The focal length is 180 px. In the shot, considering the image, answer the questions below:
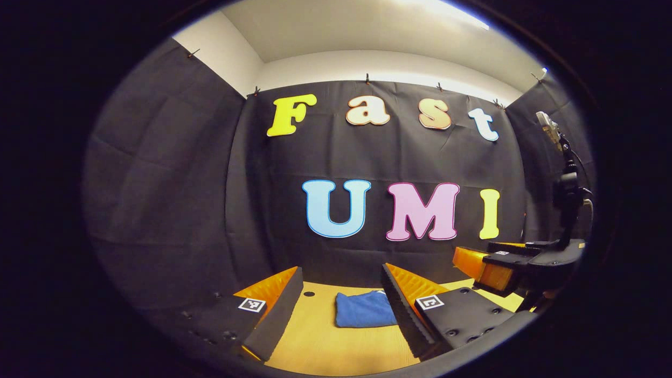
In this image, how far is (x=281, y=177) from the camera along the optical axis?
0.921 m

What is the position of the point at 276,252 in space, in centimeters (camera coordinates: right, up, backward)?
(-33.6, -40.7, -87.2)

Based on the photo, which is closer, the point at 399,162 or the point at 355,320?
the point at 355,320

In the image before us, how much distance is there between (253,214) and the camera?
0.891 m

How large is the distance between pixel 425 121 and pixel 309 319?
120.1 centimetres

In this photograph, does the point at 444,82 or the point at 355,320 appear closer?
the point at 355,320

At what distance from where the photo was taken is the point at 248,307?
6.2 cm

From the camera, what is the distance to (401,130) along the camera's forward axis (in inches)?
32.75

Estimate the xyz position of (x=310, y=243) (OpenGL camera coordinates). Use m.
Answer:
(-0.136, -0.324, -0.854)

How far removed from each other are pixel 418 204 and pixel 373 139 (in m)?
0.444

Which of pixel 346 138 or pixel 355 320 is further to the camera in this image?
pixel 346 138

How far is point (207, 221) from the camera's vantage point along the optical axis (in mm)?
708

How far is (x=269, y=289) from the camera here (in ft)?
0.311

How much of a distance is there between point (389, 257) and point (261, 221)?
0.743 metres

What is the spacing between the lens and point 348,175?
86.8 centimetres

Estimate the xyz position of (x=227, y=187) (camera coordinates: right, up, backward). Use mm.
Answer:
(-638, 14, -868)

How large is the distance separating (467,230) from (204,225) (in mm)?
1396

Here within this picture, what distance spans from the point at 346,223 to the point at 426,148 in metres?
0.617

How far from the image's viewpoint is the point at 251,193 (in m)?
0.916

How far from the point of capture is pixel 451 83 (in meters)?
0.842

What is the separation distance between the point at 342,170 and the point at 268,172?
1.407ft
